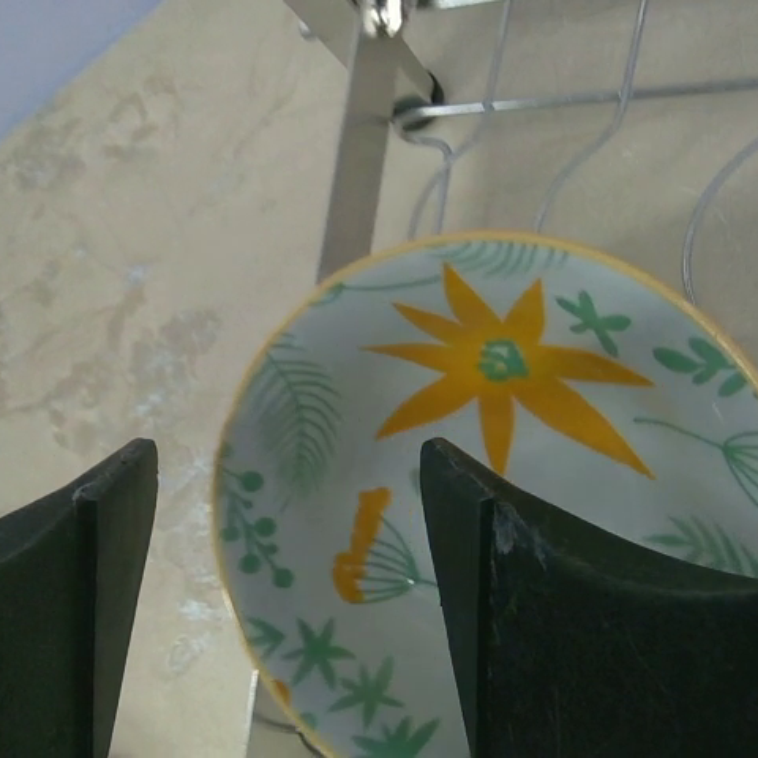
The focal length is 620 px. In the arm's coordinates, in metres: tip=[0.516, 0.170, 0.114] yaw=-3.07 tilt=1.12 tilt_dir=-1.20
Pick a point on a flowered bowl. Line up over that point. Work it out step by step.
Flowered bowl: pixel (526, 348)
Where the gripper would land: (329, 455)
Gap right in the picture ≈ 0.052 m
Gap up in the picture ≈ 0.023 m
Picture right, in the arm's axes = (cos(yaw), sin(yaw)) = (cos(-3.07), sin(-3.07)) = (-0.997, -0.072)
Picture up, in the arm's axes = (-sin(yaw), cos(yaw)) = (0.072, -0.997)
Move = gap right * picture right + gap up * picture up = 0.052 * (-0.997, -0.072) + 0.023 * (0.072, -0.997) = (-0.050, -0.027) m
New position = tip + move = (0.516, 0.170) + (-0.050, -0.027) = (0.466, 0.143) m
Length of the move = sqrt((-0.050)^2 + (-0.027)^2) = 0.057 m
Lined up already (within 0.02 m)? 0.057 >= 0.02, so no
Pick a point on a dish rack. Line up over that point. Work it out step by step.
Dish rack: pixel (357, 43)
Where the gripper would land: (329, 455)
Gap right in the picture ≈ 0.010 m
Gap up in the picture ≈ 0.118 m
Picture right, in the arm's axes = (cos(yaw), sin(yaw)) = (cos(-3.07), sin(-3.07)) = (-0.997, -0.072)
Picture up, in the arm's axes = (-sin(yaw), cos(yaw)) = (0.072, -0.997)
Move = gap right * picture right + gap up * picture up = 0.010 * (-0.997, -0.072) + 0.118 * (0.072, -0.997) = (-0.001, -0.118) m
New position = tip + move = (0.516, 0.170) + (-0.001, -0.118) = (0.515, 0.052) m
Length of the move = sqrt((-0.001)^2 + (-0.118)^2) = 0.118 m
Lined up already (within 0.02 m)? 0.118 >= 0.02, so no
